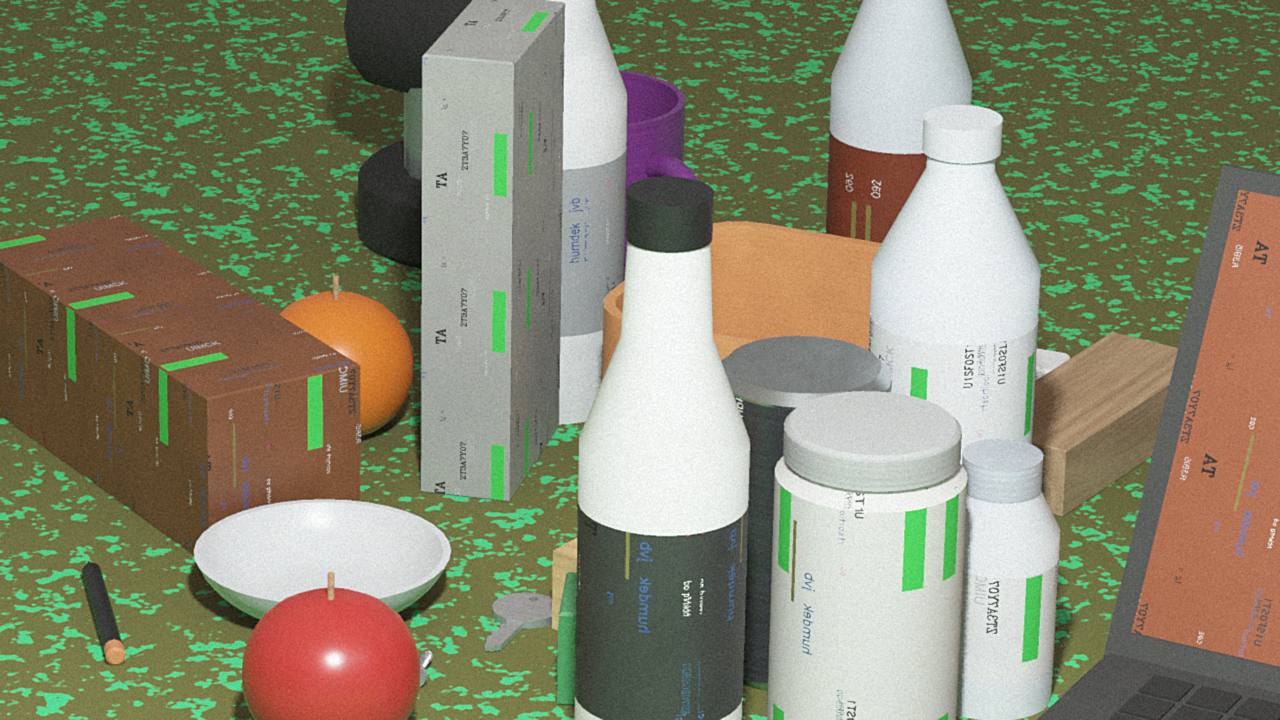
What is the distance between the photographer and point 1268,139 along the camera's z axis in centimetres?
246.9

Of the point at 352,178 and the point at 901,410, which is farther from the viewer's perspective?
the point at 352,178

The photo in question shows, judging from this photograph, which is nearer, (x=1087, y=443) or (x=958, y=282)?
(x=958, y=282)

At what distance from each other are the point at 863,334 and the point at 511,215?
0.197 metres

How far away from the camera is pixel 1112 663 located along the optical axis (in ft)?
6.142

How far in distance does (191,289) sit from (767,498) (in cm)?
32.3

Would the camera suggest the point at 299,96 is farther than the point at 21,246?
Yes

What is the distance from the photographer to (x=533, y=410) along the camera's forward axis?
2056 millimetres

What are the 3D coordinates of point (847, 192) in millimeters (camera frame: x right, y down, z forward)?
(88, -71, 2110)

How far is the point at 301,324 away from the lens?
2.063 meters

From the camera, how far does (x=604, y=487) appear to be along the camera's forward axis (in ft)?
5.651

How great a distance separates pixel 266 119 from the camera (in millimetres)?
2468

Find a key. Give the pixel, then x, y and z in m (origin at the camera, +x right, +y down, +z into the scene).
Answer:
(518, 616), at (-0.047, 0.099, 1.921)

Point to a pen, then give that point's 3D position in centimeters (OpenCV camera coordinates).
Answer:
(103,614), at (-20.6, 9.8, 190.6)

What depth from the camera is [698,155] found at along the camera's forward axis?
243.0cm

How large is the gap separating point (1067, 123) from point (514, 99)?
22.88 inches

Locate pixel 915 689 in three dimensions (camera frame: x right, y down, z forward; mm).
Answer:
(99, 119, 1789)

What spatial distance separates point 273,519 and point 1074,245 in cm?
51.4

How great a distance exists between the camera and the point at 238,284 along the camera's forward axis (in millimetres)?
2256
